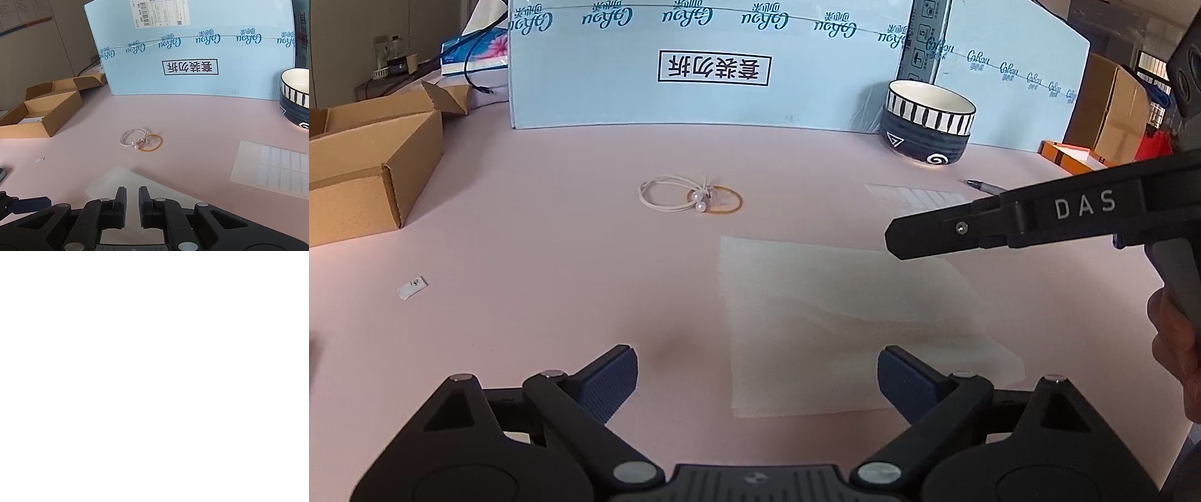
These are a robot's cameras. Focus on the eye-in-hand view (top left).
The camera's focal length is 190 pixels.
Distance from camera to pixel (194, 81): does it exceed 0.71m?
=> no
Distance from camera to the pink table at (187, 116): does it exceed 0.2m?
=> yes
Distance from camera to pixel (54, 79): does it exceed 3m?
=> no
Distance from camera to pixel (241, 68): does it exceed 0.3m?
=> yes
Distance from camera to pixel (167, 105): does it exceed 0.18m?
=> yes
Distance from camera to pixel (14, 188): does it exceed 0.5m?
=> no
